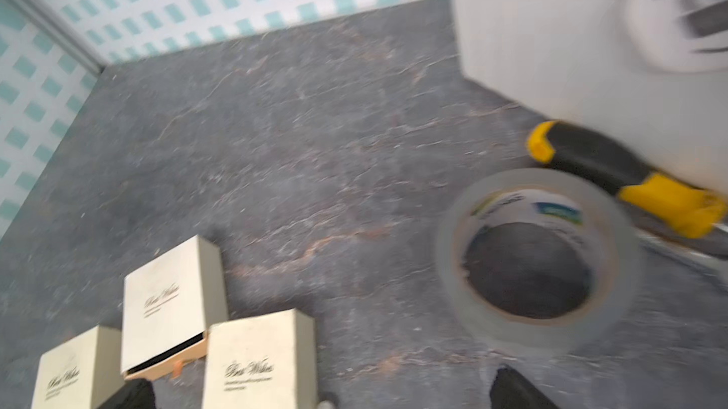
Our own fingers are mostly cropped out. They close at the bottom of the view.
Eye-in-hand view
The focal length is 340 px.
The off-center distance of the tall cream box near [79, 370] from the gripper centerline is two hundred thirty-one millimetres to the left.
Moving straight along its axis, the tool tip reaches the level of the tall cream box near [79, 370] after one hundred sixty-three millimetres.
